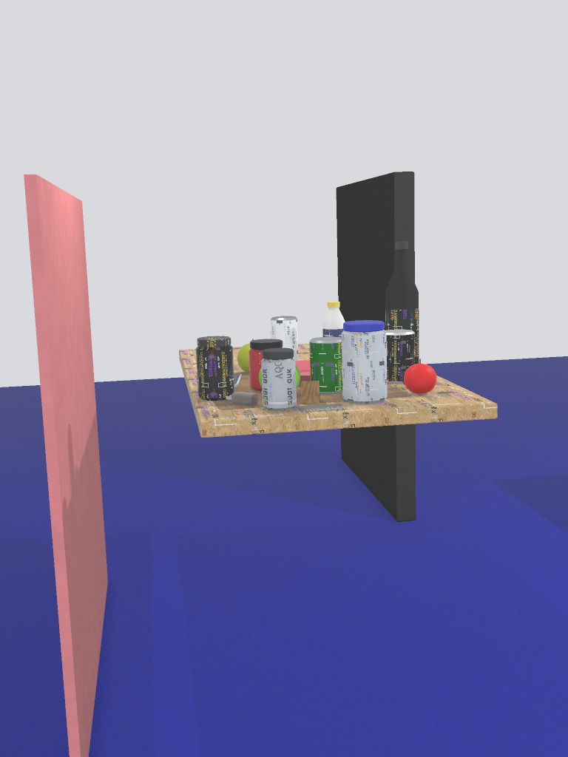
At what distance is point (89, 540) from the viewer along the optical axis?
80.48 inches

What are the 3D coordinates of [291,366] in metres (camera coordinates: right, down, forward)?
(0.014, -0.023, 1.592)

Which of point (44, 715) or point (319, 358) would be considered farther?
point (44, 715)

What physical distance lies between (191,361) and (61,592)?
878 mm

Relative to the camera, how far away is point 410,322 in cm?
193.6

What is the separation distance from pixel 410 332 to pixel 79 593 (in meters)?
0.875

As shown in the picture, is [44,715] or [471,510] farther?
[471,510]

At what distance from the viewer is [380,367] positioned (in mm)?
1633

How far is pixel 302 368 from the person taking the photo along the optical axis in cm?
202.9

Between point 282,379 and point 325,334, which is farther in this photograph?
point 325,334

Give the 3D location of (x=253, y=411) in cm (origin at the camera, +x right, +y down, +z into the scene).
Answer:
(-5.8, 6.2, 160.5)

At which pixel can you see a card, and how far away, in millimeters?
(321,407), 1616 millimeters

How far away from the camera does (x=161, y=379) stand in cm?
629.1

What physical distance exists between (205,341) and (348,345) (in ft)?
0.944

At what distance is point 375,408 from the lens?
159.8 cm

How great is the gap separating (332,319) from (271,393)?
20.73 inches

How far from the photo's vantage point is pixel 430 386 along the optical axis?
170.1 centimetres

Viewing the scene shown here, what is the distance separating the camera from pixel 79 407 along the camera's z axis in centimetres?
196.6
